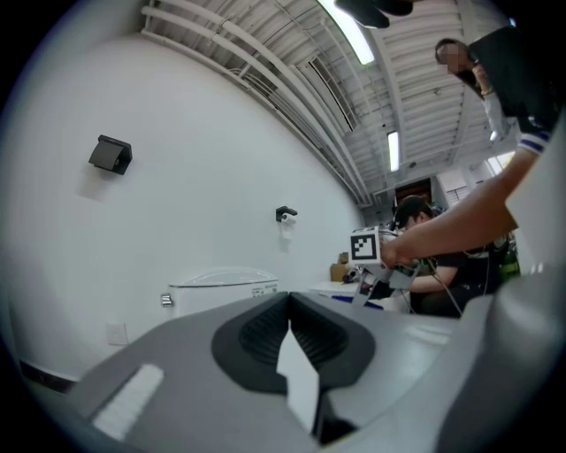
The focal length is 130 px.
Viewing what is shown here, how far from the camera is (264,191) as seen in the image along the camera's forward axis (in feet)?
3.410

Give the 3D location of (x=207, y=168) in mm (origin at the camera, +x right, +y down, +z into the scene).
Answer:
(-469, -345, 701)

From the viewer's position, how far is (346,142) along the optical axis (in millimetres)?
2376

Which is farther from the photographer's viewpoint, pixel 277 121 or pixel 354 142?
pixel 354 142

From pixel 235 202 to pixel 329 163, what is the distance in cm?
230.4

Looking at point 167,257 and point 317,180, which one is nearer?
point 167,257

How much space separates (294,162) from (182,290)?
1621mm

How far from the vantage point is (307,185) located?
1645 millimetres

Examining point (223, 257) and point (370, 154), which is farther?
point (370, 154)

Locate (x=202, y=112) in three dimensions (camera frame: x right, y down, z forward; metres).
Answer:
(-0.606, -0.832, 0.712)

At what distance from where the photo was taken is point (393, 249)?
0.730 feet

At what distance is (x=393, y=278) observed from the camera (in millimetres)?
216

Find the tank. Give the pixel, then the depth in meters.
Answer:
[225,287], 0.349 meters

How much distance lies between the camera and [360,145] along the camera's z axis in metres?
2.413

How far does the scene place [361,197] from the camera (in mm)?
3921

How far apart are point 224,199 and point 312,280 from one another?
109.5 cm

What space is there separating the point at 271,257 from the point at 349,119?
2.388m

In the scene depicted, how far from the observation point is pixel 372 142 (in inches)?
90.25
